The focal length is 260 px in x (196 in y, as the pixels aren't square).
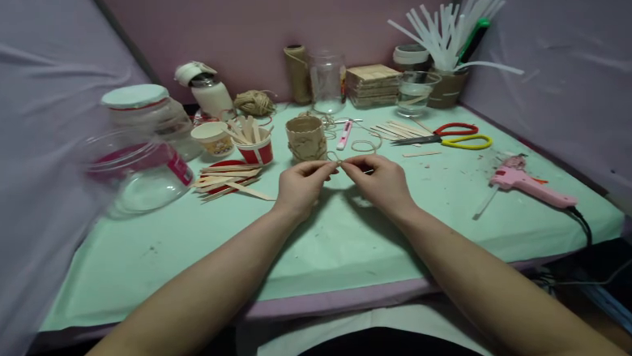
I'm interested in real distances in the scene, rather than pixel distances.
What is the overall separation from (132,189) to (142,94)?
0.766ft

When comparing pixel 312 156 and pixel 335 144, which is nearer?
pixel 312 156

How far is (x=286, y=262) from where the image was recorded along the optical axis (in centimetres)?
36.5

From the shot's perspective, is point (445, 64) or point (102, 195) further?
point (445, 64)

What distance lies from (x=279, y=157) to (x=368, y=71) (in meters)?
0.371

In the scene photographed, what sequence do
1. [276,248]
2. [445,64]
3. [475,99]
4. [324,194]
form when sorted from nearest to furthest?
[276,248], [324,194], [445,64], [475,99]

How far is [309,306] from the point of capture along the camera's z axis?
340 millimetres

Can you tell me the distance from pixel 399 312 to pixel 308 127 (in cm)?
37.2

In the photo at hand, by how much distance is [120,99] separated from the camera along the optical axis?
405 mm

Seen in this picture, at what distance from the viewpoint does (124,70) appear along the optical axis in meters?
0.515

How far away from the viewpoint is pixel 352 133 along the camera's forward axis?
555 mm

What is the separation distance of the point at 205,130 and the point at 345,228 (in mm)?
353

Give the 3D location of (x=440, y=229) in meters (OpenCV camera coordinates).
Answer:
(0.148, 0.080, 0.318)

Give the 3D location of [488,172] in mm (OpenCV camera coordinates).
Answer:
(307, -12, 452)

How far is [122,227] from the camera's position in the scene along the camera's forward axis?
0.437 metres

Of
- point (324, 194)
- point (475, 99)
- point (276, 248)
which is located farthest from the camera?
point (475, 99)

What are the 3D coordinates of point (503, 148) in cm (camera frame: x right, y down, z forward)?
(36.8, -7.7, 48.9)

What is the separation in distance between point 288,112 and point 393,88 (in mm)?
285

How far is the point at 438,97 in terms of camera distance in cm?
59.4

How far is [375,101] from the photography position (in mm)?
645

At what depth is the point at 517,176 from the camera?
16.09 inches

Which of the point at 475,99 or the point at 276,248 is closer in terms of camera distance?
the point at 276,248

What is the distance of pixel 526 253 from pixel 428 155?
23.8 cm
